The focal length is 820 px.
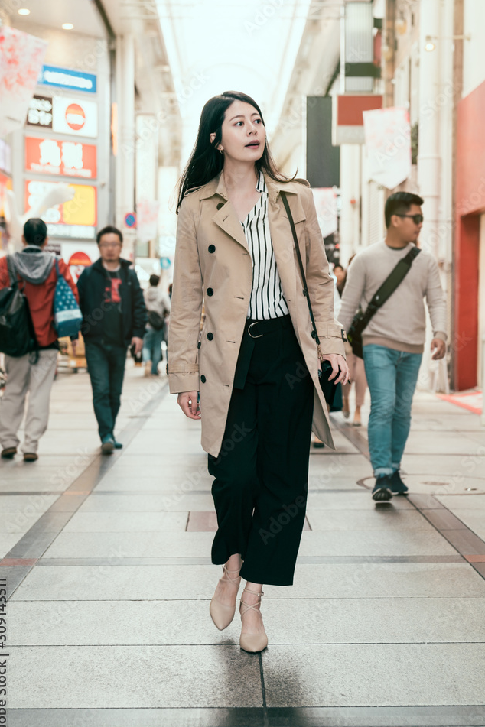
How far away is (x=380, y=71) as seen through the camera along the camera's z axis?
17505 mm

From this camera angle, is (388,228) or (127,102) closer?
(388,228)

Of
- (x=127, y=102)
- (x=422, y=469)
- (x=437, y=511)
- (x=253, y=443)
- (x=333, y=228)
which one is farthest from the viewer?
(x=127, y=102)

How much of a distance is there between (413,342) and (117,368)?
2.91m

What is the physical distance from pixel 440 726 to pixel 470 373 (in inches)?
417

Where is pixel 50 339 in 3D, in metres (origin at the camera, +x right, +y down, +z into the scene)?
(-1.49, -0.19, 6.41)

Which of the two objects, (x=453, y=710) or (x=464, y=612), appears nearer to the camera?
(x=453, y=710)

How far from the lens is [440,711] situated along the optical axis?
228cm

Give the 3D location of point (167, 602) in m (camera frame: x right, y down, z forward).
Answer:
(-0.29, 0.93, 3.19)

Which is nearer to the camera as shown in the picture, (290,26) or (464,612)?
(464,612)

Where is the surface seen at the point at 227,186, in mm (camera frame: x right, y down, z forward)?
(-51, -607, 2837)

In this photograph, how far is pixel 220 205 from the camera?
107 inches

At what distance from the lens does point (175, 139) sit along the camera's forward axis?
44.4 metres

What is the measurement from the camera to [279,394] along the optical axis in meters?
2.69

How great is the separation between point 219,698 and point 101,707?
1.10 feet

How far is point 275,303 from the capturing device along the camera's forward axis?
2.68m

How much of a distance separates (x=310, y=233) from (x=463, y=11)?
11.2 m

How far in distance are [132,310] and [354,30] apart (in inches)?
494

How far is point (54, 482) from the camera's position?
5.57 meters

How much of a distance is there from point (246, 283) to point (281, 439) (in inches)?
20.6

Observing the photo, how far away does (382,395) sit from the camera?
491 cm

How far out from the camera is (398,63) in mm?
16598

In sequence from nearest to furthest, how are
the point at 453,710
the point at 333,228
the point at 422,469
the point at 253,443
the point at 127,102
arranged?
1. the point at 453,710
2. the point at 253,443
3. the point at 422,469
4. the point at 333,228
5. the point at 127,102
